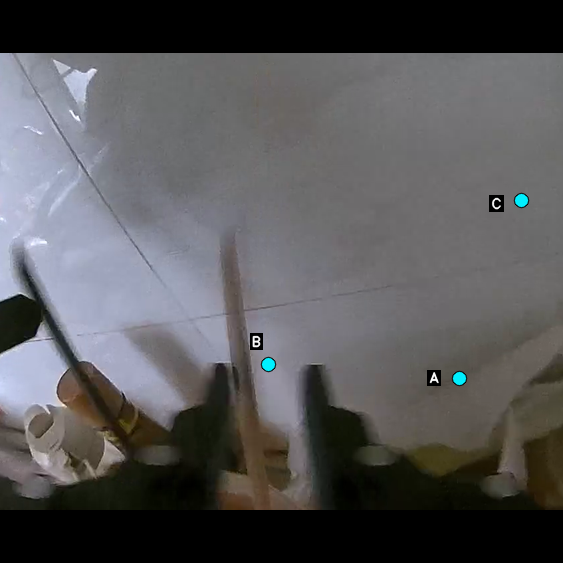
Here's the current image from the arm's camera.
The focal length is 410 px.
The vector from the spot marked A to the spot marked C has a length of 12.3 cm.
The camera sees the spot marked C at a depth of 15.4 cm.
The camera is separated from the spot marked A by 23.2 cm.
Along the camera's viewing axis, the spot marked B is 25.3 cm out.
